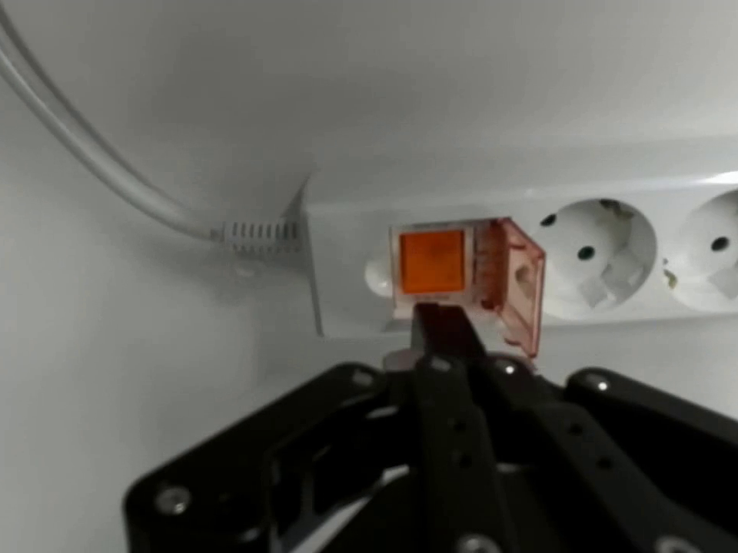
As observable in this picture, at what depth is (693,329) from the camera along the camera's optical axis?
0.238 meters

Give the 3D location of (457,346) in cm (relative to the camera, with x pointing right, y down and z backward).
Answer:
(2.2, 1.7, -14.2)

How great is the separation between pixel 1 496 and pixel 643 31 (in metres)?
0.356

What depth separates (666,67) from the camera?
19.1 centimetres

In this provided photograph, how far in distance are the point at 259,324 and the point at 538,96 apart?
0.138 m

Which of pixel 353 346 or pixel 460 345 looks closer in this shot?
pixel 460 345

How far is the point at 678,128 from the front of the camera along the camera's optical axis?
0.659 ft

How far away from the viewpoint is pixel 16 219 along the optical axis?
0.696 ft

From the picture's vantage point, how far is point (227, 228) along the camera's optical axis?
21.0cm

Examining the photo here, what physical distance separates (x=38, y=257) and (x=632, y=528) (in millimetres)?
225

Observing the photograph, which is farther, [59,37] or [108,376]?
[108,376]

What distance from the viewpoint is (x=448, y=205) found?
0.582 ft

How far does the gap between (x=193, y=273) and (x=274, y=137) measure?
0.215 ft

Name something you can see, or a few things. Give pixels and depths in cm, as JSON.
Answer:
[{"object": "square orange plastic rocker switch", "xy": [432, 262], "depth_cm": 18.7}, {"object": "round white sockets", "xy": [602, 260], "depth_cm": 19.9}, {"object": "thin translucent red plastic cover", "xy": [521, 295], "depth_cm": 17.1}]

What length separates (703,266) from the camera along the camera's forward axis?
0.197 m

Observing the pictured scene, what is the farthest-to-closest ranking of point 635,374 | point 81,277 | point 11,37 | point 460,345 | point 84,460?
point 84,460 → point 635,374 → point 81,277 → point 11,37 → point 460,345

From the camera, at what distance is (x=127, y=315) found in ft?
0.768

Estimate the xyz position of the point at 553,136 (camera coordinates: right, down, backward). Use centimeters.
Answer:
(6.4, -4.9, -20.1)
